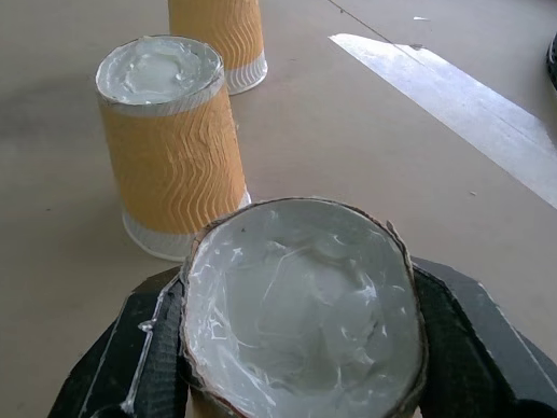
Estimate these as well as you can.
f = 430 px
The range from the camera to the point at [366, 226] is 9.7 centimeters.
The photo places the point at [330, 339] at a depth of 8.2 centimeters.
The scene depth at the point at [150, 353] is 6.5 centimeters.
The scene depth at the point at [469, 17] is 39.5 centimeters.
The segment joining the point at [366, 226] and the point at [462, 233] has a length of 15.5 centimeters.
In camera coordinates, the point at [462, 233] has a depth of 23.1 centimeters.
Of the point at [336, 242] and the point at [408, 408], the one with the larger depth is the point at [336, 242].
